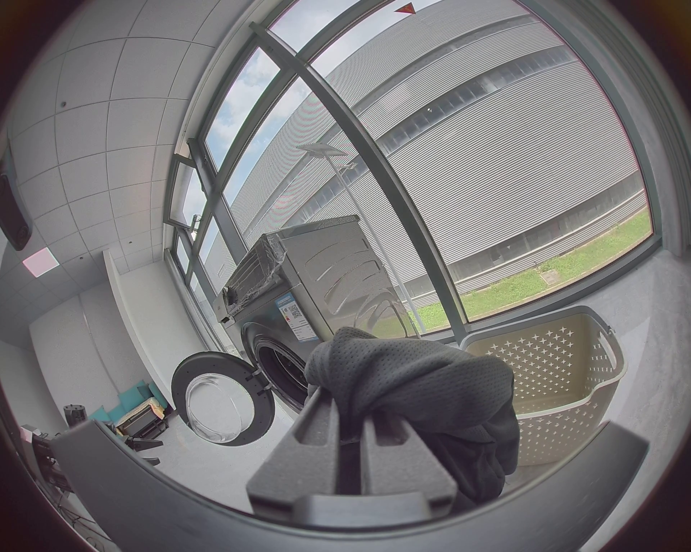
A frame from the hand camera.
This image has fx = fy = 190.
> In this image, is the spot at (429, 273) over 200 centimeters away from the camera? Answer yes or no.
No
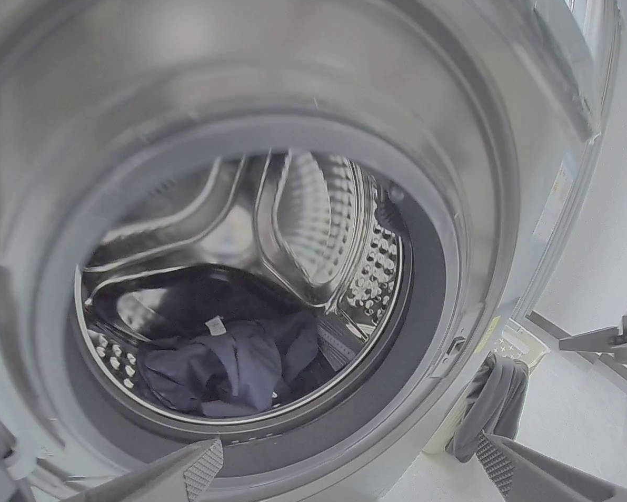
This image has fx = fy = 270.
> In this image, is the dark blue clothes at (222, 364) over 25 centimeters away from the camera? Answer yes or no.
Yes
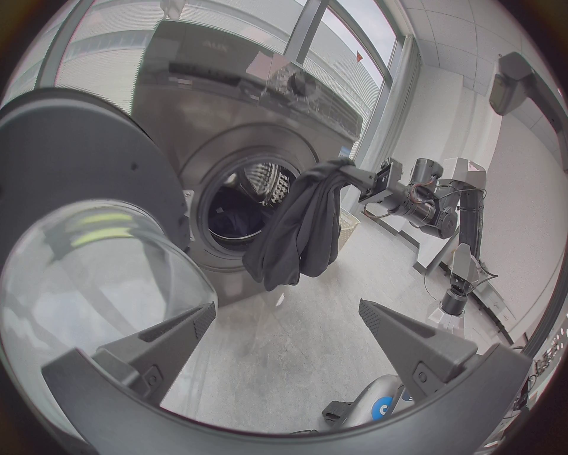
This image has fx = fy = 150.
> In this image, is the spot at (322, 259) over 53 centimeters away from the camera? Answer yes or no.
No
